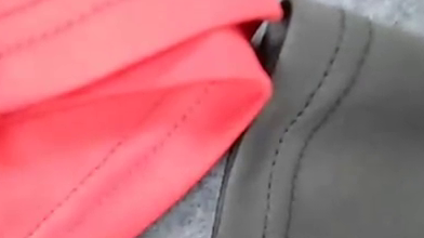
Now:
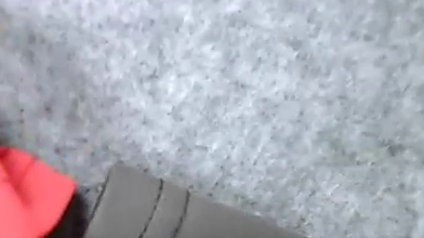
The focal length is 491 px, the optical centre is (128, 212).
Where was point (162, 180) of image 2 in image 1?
[340, 23]
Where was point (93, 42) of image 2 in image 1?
out of view
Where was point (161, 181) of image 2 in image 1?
[344, 18]
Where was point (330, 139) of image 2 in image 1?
out of view
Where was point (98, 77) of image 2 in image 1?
out of view
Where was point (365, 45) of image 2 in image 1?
out of view
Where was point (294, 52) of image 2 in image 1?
out of view
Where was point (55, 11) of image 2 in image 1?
out of view
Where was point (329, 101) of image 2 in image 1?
out of view
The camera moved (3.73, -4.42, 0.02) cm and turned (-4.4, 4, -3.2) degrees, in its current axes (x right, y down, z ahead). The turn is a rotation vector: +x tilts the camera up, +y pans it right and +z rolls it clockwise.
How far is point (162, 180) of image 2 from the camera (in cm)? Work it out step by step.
In image 1: (340, 23)
Lens distortion: small
With the camera's turn undone = (340, 23) rotated by (4.4, -4, 3.2) degrees = (318, -4)
Shift in y = -4 - 180 = -184 px
Pixels from centre = -4 - 212 = -216 px
Depth = (focal length · move down - pixels from centre · move ahead) / shift = (491 · (-4.42) - (-216) · 0.02) / (-184) = (-2170.22 - (-4.32)) / (-184) = -2165.9 / (-184) = 11.8 cm
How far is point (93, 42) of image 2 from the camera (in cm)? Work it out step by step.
In image 1: out of view, so can't triangulate
Estimated depth ≈ 11.0 cm
